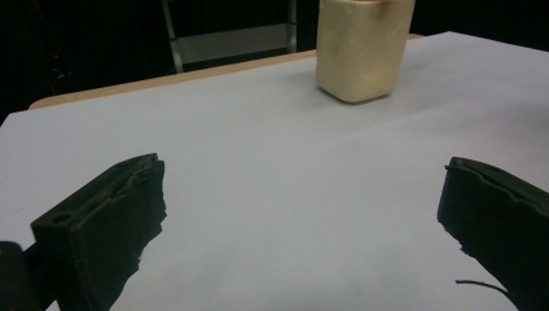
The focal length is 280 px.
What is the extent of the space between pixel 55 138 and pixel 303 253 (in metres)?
0.289

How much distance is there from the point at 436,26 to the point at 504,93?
2.675 feet

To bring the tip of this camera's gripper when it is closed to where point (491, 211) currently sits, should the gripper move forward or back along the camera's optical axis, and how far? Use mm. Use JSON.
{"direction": "back", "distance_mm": 43}

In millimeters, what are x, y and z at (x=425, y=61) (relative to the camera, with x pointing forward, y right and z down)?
(462, 249, -156)

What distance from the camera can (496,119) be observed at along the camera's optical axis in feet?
0.995

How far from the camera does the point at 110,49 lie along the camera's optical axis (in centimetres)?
149.0

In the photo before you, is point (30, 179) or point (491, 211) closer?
point (491, 211)

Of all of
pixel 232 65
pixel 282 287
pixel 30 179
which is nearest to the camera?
pixel 282 287

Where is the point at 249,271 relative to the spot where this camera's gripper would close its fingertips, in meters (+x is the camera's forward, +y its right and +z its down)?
(0.053, -0.025, 0.061)

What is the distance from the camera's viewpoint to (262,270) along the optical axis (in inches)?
6.57

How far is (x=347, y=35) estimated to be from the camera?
29.5 centimetres

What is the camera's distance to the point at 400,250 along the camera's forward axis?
0.576 ft

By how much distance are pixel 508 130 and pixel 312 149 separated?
0.206 metres

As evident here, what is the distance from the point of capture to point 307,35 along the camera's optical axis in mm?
1816

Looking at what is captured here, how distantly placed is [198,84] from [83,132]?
0.162m

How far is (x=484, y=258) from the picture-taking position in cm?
7.4

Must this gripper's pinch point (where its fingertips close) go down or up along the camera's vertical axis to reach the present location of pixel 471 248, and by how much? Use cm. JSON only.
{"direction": "down", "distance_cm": 1.8}

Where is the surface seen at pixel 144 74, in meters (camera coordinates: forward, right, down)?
(1.609, -0.749, -0.468)

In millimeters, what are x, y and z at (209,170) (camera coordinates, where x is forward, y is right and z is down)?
(245, -57, 13)

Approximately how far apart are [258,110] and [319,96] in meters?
0.085

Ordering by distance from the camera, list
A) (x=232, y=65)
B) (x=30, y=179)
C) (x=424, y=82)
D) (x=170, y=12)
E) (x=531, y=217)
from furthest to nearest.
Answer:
1. (x=170, y=12)
2. (x=232, y=65)
3. (x=424, y=82)
4. (x=30, y=179)
5. (x=531, y=217)

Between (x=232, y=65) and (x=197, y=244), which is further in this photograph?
(x=232, y=65)

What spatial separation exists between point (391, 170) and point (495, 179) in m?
0.175

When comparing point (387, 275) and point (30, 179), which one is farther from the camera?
point (30, 179)

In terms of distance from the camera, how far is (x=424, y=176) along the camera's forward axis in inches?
9.10

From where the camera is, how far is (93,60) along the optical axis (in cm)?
149.3

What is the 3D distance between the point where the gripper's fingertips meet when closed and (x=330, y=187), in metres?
0.117
